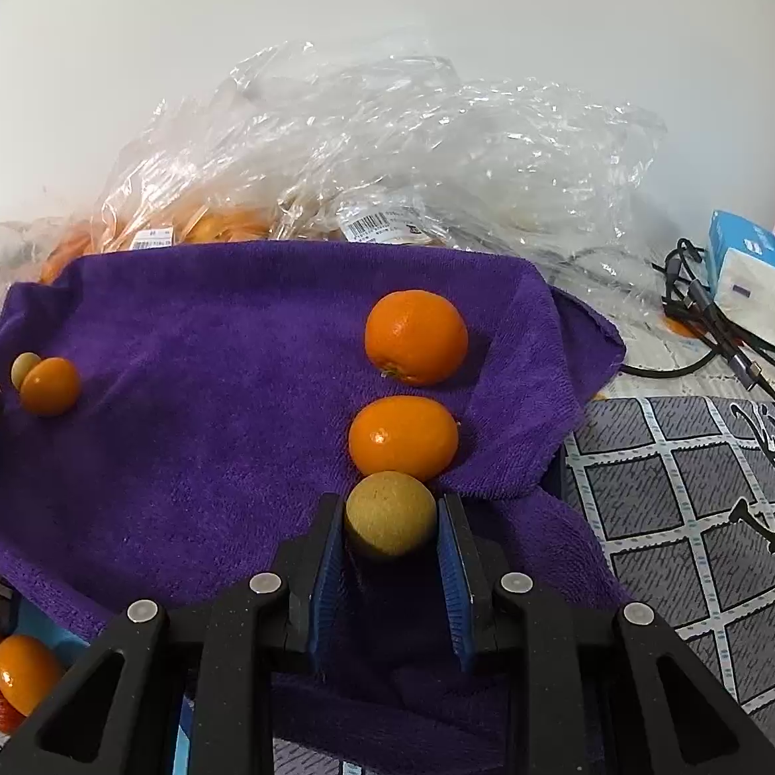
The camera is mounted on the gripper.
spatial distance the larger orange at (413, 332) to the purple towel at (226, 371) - 4 in
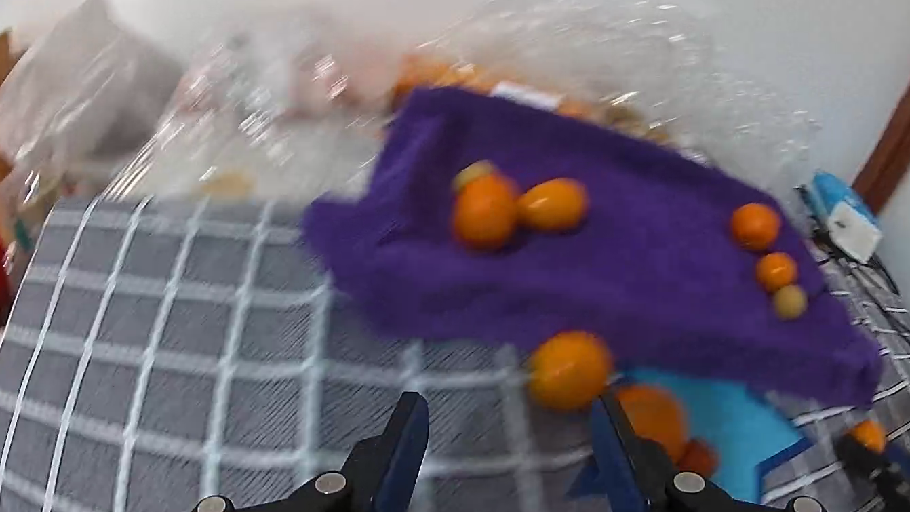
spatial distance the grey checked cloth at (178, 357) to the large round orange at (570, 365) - 7 in
